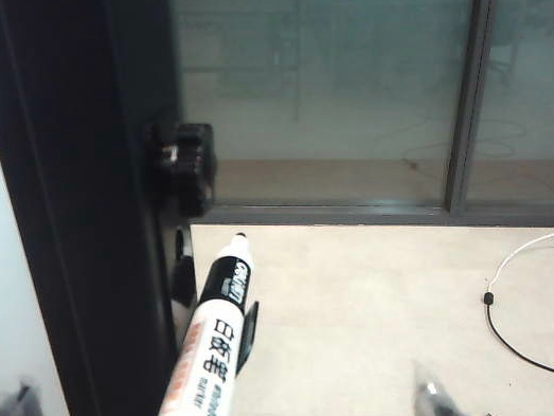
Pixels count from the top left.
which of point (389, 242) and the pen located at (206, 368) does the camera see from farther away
point (389, 242)

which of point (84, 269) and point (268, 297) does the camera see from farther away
point (268, 297)

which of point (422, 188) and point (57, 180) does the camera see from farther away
point (422, 188)

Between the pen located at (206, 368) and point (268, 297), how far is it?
140.2 cm

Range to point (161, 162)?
10.3 cm

